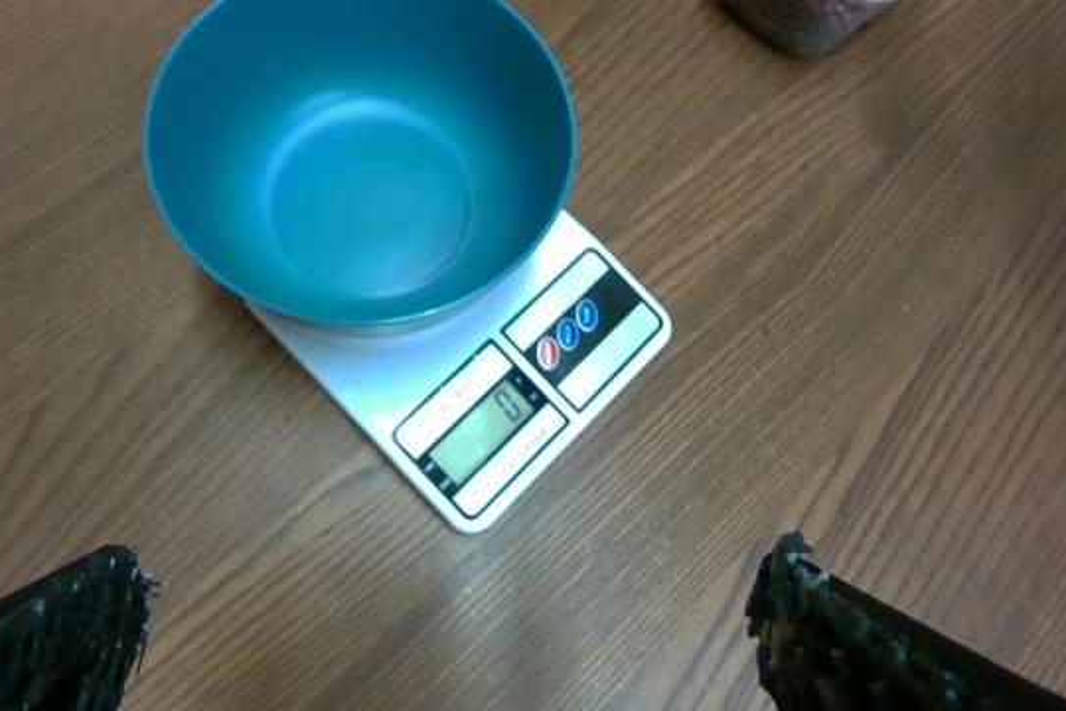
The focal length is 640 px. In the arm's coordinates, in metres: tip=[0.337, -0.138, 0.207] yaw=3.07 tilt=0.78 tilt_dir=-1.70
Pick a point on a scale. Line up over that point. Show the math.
Scale: at (514, 413)
Spot straight below the gripper: (430, 575)
Offset right in the image ≈ 0.039 m
Offset up in the image ≈ 0.074 m
Image right, in the arm's axes = (cos(yaw), sin(yaw)) = (cos(3.07), sin(3.07)) = (-0.997, 0.072)
Image up, in the arm's axes = (-sin(yaw), cos(yaw)) = (-0.072, -0.997)
Move = offset right × image right + offset up × image up = 0.039 × (-0.997, 0.072) + 0.074 × (-0.072, -0.997) = (-0.044, -0.071) m
New position = tip + move = (0.337, -0.138) + (-0.044, -0.071) = (0.293, -0.209) m
Distance to move = √((-0.044)² + (-0.071)²) = 0.084 m
Lined up already (within 0.02 m)? 0.084 ≥ 0.02, so no
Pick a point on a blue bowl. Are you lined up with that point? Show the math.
Blue bowl: at (358, 160)
Spot straight below the gripper: (430, 575)
Offset right in the image ≈ -0.039 m
Offset up in the image ≈ 0.192 m
Image right, in the arm's axes = (cos(yaw), sin(yaw)) = (cos(3.07), sin(3.07)) = (-0.997, 0.072)
Image up, in the arm's axes = (-sin(yaw), cos(yaw)) = (-0.072, -0.997)
Move = offset right × image right + offset up × image up = -0.039 × (-0.997, 0.072) + 0.192 × (-0.072, -0.997) = (0.025, -0.194) m
New position = tip + move = (0.337, -0.138) + (0.025, -0.194) = (0.362, -0.332) m
Distance to move = √(0.025² + (-0.194)²) = 0.196 m
Lined up (within 0.02 m)? 0.196 ≥ 0.02, so no
